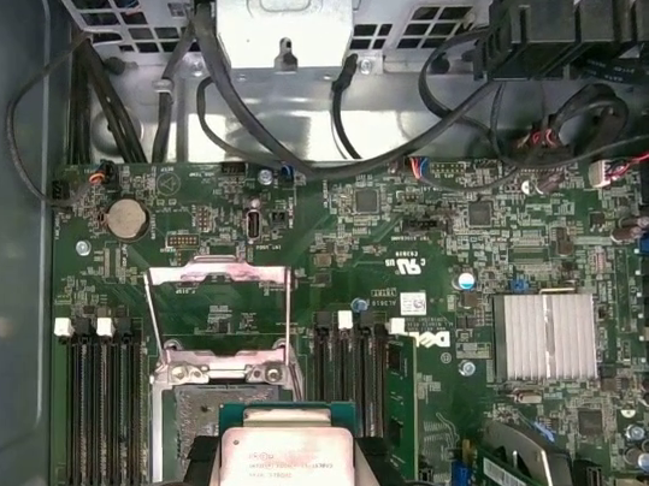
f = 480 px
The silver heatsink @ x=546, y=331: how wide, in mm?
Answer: 46mm
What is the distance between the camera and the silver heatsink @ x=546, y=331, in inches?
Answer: 9.1in
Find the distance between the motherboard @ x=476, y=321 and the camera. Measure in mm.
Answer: 240mm
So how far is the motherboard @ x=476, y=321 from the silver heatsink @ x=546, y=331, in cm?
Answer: 3.2cm
